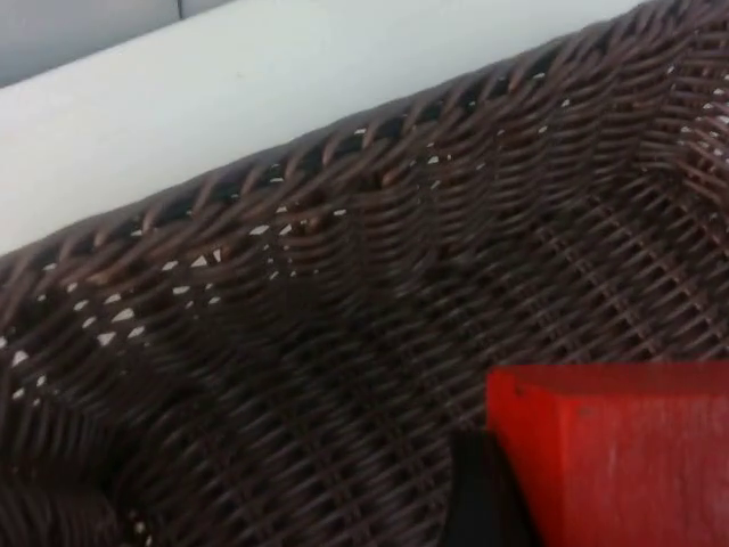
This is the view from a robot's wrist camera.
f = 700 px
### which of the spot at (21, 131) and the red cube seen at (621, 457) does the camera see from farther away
the spot at (21, 131)

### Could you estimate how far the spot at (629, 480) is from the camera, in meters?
about 0.09 m

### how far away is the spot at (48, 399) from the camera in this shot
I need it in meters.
about 0.17 m

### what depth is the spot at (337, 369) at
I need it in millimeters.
about 214 mm

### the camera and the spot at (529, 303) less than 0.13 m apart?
no

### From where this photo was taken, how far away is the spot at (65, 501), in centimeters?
about 17 cm

